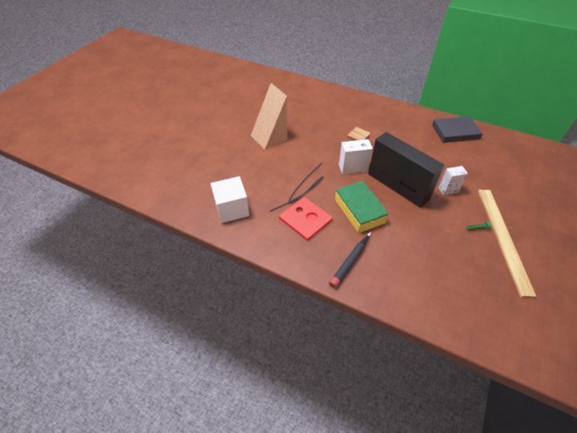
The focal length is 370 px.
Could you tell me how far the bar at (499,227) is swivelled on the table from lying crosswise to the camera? around 88°
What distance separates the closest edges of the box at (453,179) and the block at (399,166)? around 0.03 metres
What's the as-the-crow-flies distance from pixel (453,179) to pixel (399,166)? around 0.12 metres
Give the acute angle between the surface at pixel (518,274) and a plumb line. around 89°
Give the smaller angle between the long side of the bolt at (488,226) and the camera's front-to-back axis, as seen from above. around 84°
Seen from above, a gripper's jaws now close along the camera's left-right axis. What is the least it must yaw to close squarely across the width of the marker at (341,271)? around 36°
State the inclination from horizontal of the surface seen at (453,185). around 90°
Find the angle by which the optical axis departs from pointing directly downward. around 40°
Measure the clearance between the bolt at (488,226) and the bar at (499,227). around 0.01 metres
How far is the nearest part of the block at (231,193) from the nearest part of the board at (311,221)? around 0.06 metres
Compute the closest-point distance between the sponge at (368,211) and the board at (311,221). around 0.03 metres
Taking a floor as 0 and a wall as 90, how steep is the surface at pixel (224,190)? around 0°
